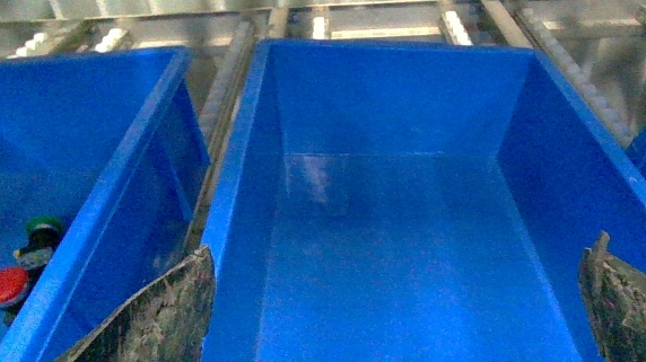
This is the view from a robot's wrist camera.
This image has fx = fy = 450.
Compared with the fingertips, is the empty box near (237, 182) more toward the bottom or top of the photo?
top
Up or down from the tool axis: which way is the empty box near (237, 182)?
down
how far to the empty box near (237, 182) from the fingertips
30.1 cm
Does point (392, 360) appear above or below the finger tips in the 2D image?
below
